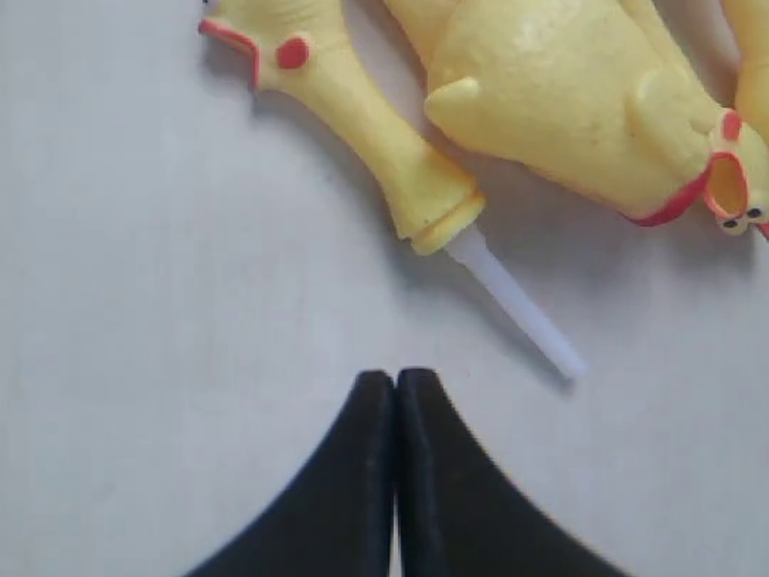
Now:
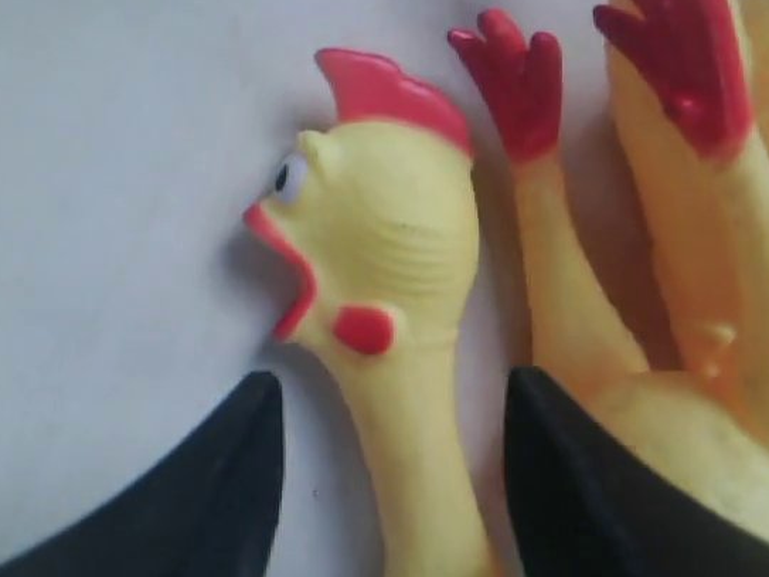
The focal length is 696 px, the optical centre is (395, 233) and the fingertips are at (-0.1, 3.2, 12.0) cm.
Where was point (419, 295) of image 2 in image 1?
[310, 18]
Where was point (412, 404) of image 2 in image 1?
[340, 82]
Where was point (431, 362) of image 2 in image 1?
[338, 54]
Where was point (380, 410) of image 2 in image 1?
[324, 93]
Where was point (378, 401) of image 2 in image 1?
[321, 89]
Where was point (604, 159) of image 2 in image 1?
out of view
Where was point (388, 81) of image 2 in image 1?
out of view
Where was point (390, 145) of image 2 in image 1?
out of view
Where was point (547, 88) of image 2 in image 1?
out of view
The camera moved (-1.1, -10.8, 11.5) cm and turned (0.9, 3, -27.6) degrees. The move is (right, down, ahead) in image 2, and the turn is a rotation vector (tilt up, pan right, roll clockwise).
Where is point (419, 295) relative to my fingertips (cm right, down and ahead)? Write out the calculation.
Match in image 1: (310, 18)
Lens distortion: small
Corrected for the turn = (310, 18) rotated by (-0.9, -3, 27.6) degrees = (382, 5)
Shift in y = 5 − 295 = -290 px
Pixels from centre = 5 − 233 = -228 px
Depth = (focal length × move down − pixels from centre × move ahead) ÷ shift = (696 × (-10.8) − (-228) × 11.5) ÷ (-290) = (-7516.8 − (-2622)) ÷ (-290) = -4894.8 ÷ (-290) = 16.9 cm
Right of the camera = (x − centre x) × depth ÷ focal length = (419 − 395) × 16.9 ÷ 696 = 0.6 cm
Down from the camera = (y − centre y) × depth ÷ focal length = (295 − 233) × 16.9 ÷ 696 = 1.5 cm
Offset = (right, down, depth) − fingertips = (0.6, 1.5, 16.9) − (-0.1, 3.2, 12.0) = (0.7, -1.7, 4.9) cm
If I closed now, would that point be between the fingertips? no
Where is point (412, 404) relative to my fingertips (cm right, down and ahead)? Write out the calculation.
Match in image 1: (340, 82)
Lens distortion: small
Corrected for the turn = (340, 82) rotated by (-0.9, -3, 27.6) degrees = (379, 76)
Shift in y = 76 − 404 = -328 px
Pixels from centre = 76 − 233 = -157 px
Depth = (focal length × move down − pixels from centre × move ahead) ÷ shift = (696 × (-10.8) − (-157) × 11.5) ÷ (-328) = (-7516.8 − (-1805.5)) ÷ (-328) = -5711.3 ÷ (-328) = 17.4 cm
Right of the camera = (x − centre x) × depth ÷ focal length = (412 − 395) × 17.4 ÷ 696 = 0.4 cm
Down from the camera = (y − centre y) × depth ÷ focal length = (404 − 233) × 17.4 ÷ 696 = 4.3 cm
Offset = (right, down, depth) − fingertips = (0.4, 4.3, 17.4) − (-0.1, 3.2, 12.0) = (0.5, 1.1, 5.4) cm
If I closed now, would that point be between the fingertips? no
